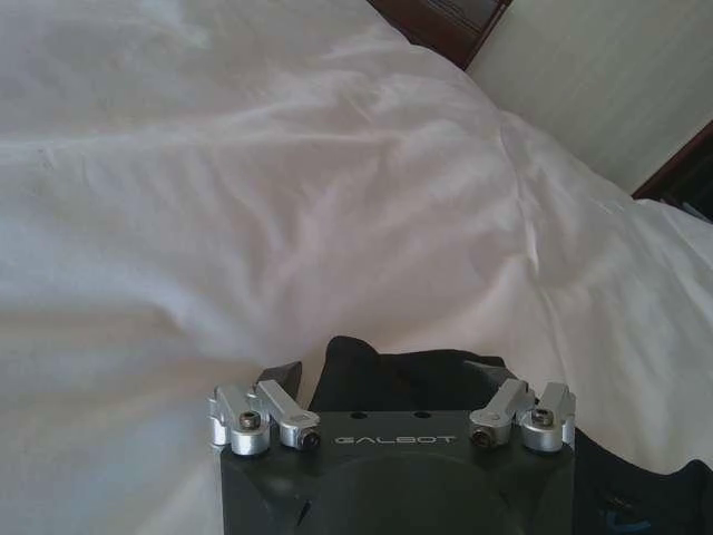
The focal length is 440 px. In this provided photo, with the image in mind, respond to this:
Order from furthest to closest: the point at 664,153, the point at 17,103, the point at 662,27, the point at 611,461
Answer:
the point at 664,153 → the point at 662,27 → the point at 611,461 → the point at 17,103

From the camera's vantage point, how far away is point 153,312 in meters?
0.177

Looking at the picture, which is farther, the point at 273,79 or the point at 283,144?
the point at 273,79

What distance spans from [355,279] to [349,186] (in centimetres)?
10.5

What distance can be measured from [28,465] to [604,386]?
35.1 cm

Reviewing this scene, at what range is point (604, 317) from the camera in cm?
43.6

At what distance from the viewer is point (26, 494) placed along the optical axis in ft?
0.388

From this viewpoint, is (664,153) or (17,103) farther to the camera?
(664,153)

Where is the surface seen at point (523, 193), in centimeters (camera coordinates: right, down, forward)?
(21.4, -10.4, 57.1)

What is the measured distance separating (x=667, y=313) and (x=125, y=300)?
60.6 cm

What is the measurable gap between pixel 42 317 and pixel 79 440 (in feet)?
0.151

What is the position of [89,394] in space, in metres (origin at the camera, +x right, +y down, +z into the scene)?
(-0.089, 0.040, 0.144)

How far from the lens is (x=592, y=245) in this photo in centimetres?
60.0

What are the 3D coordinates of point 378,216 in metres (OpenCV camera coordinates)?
(0.015, -0.043, 0.333)

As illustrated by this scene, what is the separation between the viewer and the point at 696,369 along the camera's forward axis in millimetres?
457

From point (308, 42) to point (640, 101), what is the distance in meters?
3.069

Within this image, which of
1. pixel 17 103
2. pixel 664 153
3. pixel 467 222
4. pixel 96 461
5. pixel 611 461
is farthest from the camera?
pixel 664 153

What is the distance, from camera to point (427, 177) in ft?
1.502

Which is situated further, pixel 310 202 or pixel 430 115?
pixel 430 115

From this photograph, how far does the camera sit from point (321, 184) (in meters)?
0.321

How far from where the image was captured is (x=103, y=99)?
0.254 metres

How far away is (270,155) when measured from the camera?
30.5 cm

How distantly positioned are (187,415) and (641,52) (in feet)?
11.273
